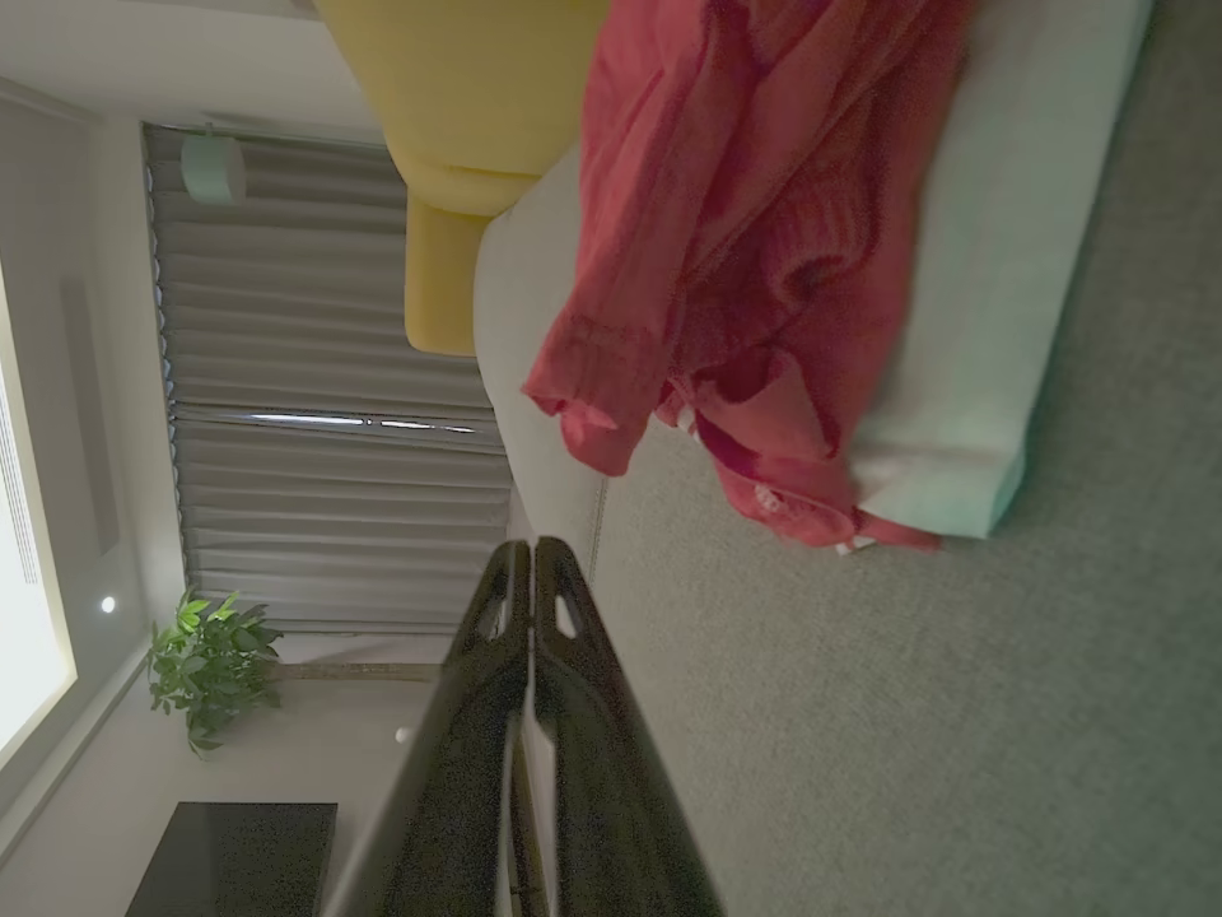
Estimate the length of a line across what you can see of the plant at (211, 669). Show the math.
Physical size ≈ 72.0 cm
Edges: (209, 749), (214, 611)
Apparent size = sqrt((214 - 209)^2 + (749 - 611)^2) = 138 px
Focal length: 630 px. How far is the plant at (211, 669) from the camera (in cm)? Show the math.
Distance = focal length * physical size / apparent size = 630 * 72.0 / 138 = 328.7 cm
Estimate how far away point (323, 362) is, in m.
3.595
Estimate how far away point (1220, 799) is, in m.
0.089
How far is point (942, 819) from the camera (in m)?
0.135
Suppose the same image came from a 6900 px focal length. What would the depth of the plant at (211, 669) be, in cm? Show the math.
Distance = focal length * physical size / apparent size = 6900 * 72.0 / 138 = 3600.0 cm
